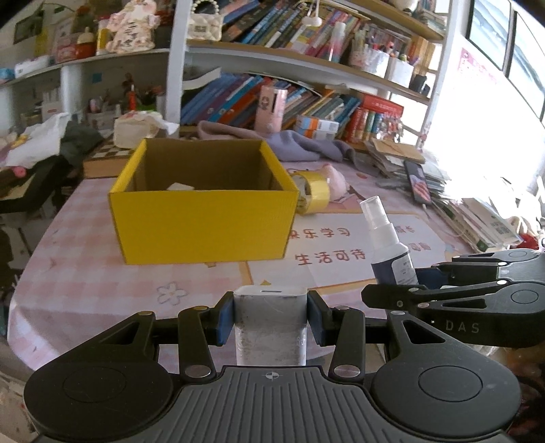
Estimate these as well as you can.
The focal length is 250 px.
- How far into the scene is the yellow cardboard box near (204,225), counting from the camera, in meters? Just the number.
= 0.311
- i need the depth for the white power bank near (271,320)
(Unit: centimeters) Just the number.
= 12.2
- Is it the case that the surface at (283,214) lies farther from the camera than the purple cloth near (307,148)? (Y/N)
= N
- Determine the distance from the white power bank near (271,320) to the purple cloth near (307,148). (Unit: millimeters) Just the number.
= 704
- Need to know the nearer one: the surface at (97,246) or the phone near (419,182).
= surface at (97,246)
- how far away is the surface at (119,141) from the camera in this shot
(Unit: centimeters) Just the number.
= 49.8
